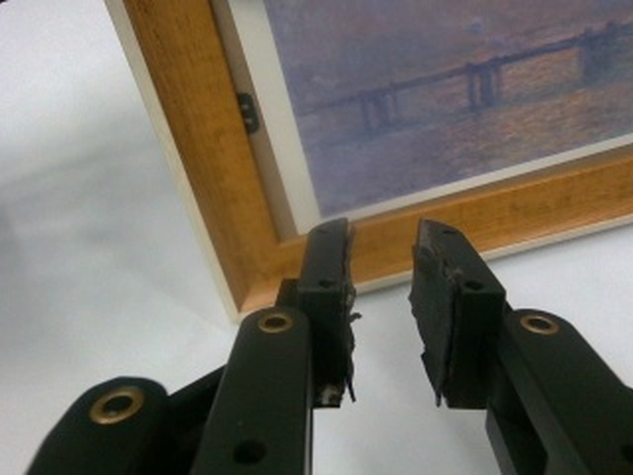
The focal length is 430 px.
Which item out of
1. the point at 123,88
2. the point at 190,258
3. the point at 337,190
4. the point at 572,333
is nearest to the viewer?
the point at 572,333

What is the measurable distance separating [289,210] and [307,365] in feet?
0.360

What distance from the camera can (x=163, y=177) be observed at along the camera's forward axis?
0.249 metres

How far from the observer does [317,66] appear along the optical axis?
14.2cm

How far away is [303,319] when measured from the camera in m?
0.073

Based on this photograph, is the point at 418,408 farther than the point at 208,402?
Yes

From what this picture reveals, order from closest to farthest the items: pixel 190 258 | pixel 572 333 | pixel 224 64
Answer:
pixel 572 333 → pixel 224 64 → pixel 190 258

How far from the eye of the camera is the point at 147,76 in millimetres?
130

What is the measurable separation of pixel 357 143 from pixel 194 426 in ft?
0.375

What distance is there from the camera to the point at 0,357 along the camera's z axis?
19.2 centimetres

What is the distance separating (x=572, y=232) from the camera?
0.179m

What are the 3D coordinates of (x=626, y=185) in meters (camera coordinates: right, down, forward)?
(0.130, -0.022, 0.173)

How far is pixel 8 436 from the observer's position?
171 mm

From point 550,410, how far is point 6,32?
1.630 feet

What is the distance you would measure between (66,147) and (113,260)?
10.8cm

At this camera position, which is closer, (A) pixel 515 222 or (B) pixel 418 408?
(B) pixel 418 408

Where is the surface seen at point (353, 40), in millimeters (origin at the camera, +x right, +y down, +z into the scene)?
(12, -64, 138)

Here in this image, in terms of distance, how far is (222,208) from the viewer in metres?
0.162

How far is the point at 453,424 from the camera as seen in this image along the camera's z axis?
0.492ft

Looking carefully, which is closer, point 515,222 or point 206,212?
point 206,212

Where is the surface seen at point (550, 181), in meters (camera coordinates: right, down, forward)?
(0.095, -0.023, 0.169)

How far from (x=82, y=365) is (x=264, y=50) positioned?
0.147 m

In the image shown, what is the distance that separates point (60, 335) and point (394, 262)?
150 millimetres
